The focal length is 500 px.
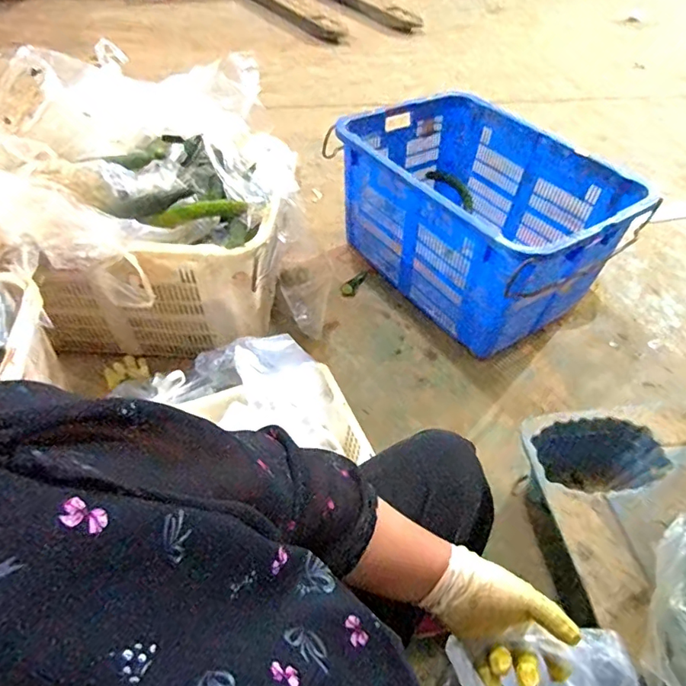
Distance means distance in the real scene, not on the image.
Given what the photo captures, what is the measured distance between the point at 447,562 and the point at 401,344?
826 millimetres

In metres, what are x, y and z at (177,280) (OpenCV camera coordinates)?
(-0.322, -0.122, 0.969)

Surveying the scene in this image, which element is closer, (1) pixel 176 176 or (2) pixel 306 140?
(1) pixel 176 176

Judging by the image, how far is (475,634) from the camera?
464 mm

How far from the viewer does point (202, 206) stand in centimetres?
97.4

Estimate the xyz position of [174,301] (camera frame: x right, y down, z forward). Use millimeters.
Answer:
(-344, -85, 1013)

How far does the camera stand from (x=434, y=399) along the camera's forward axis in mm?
1134

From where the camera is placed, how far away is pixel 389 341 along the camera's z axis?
4.119 ft

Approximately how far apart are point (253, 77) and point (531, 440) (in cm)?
102.0

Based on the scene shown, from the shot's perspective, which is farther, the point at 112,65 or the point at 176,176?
the point at 112,65

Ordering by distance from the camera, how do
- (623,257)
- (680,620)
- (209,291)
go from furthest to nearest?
(623,257) → (209,291) → (680,620)

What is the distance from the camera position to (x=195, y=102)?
1.165m

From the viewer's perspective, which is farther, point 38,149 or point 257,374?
point 38,149

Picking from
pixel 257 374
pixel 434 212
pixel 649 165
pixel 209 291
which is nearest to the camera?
pixel 257 374

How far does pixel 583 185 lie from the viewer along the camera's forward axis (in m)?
1.266

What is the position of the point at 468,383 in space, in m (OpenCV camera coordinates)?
(0.294, 0.094, 1.169)

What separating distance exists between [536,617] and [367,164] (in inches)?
42.59

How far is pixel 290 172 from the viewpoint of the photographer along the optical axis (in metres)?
1.136

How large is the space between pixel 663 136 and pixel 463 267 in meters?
1.699

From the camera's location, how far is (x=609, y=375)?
1227 millimetres

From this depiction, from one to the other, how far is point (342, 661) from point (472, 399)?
98.7 centimetres

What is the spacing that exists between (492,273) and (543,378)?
34.8 cm

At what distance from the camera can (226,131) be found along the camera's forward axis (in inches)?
44.75
